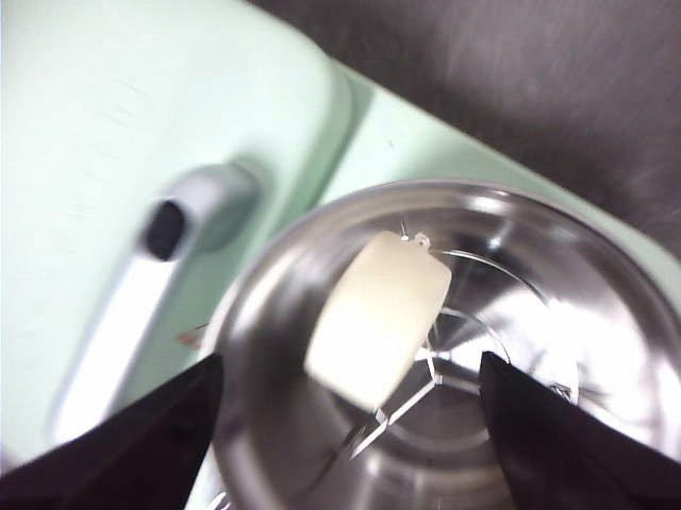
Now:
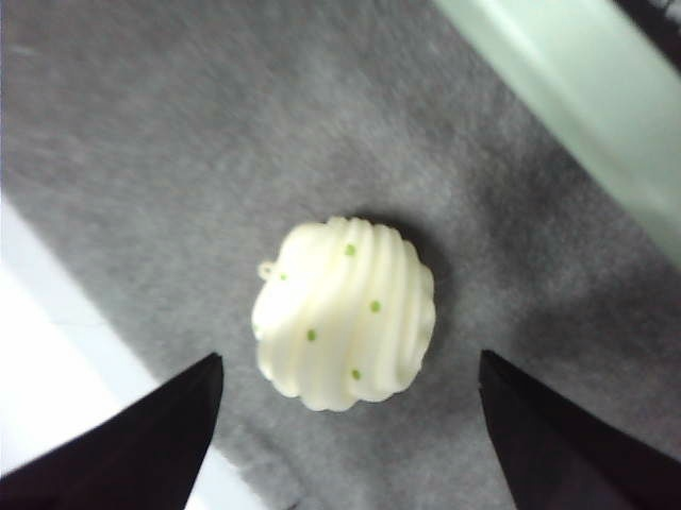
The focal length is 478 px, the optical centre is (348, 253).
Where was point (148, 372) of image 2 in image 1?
out of view
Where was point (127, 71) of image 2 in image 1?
out of view
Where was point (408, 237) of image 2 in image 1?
out of view
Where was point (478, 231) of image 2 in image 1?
out of view
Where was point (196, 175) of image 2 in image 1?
out of view
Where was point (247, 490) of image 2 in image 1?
out of view
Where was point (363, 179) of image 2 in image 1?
out of view
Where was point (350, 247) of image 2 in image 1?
out of view
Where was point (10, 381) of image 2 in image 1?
out of view
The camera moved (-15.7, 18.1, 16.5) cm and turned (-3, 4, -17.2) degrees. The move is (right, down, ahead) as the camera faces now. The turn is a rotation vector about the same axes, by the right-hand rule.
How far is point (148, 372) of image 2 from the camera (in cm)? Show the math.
Same point in image 1: out of view, so can't triangulate
Depth by eye ≈ 16.9 cm
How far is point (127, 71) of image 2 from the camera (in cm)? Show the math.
Same point in image 1: out of view, so can't triangulate
Depth by eye ≈ 16.1 cm
